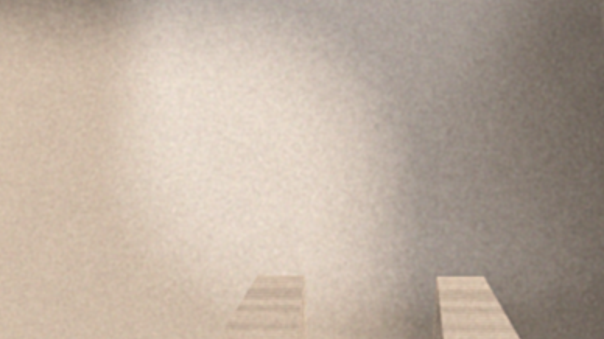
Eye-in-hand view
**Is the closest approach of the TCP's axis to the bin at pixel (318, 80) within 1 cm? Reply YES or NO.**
NO

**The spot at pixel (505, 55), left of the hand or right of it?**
right

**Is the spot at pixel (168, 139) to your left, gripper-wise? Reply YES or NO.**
YES

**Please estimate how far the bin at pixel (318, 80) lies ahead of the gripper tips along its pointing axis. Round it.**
12 cm

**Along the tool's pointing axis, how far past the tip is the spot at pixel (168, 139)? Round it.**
9 cm

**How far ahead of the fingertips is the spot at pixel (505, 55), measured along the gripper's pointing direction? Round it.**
13 cm

